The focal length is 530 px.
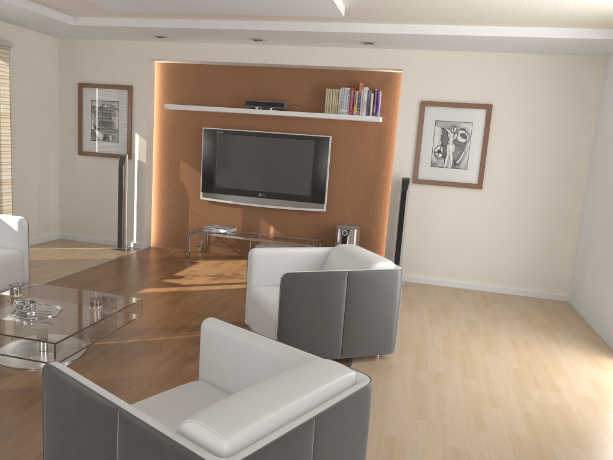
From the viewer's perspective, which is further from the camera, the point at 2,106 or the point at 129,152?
the point at 129,152

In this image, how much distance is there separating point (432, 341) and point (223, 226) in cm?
337

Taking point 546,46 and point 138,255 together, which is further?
point 138,255

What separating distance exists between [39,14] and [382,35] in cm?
333

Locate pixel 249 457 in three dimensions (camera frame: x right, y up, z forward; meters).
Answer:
(-0.15, -0.59, 1.37)

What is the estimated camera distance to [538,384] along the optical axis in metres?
3.50

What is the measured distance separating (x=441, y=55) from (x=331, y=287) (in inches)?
131

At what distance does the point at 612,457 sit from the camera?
2695 millimetres

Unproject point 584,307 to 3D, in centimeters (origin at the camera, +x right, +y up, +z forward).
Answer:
(266, -74, 508)

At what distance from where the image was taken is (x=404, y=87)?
5711 mm

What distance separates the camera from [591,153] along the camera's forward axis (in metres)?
5.37

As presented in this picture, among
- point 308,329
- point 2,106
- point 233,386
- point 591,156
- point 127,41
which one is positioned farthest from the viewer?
point 127,41

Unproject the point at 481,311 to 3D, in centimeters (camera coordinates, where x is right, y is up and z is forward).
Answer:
(166, -78, 504)

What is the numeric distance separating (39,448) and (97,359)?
100 cm

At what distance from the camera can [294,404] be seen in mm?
1597

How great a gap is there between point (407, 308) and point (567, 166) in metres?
2.28

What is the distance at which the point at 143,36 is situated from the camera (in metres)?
5.98

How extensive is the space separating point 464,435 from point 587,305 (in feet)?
9.39

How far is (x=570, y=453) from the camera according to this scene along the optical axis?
271cm

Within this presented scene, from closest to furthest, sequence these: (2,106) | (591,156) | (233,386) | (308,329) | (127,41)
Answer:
1. (233,386)
2. (308,329)
3. (591,156)
4. (2,106)
5. (127,41)

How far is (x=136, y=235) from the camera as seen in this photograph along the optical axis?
670 cm

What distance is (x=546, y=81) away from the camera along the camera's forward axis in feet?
17.7
